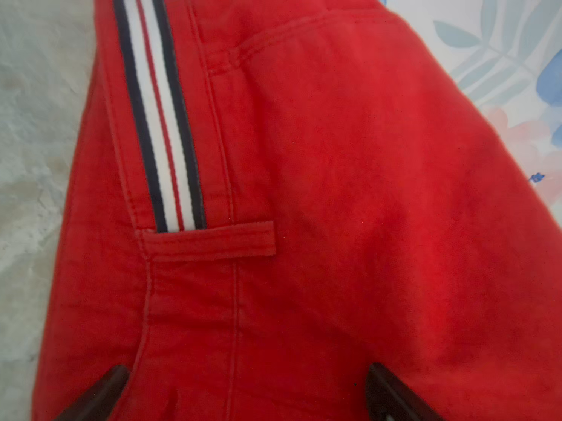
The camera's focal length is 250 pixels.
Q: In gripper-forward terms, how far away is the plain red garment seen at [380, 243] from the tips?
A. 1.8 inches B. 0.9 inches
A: B
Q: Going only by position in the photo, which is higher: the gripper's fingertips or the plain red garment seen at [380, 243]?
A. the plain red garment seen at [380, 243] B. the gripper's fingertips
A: A
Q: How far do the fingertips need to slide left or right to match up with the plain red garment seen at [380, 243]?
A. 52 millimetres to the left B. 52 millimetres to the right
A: B
